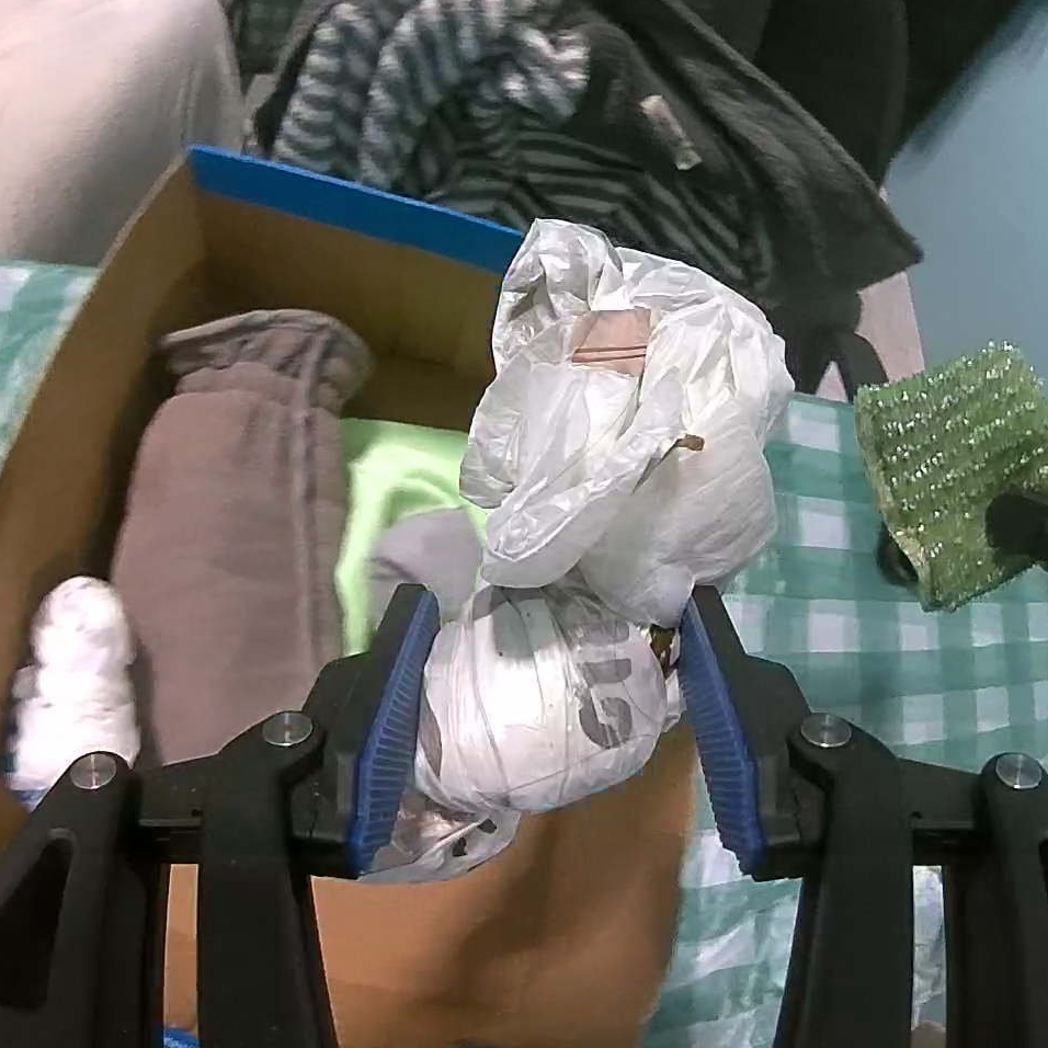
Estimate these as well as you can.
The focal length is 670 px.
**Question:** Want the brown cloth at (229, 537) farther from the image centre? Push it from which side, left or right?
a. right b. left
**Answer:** a.

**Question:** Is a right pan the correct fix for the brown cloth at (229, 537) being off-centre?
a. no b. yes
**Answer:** a.

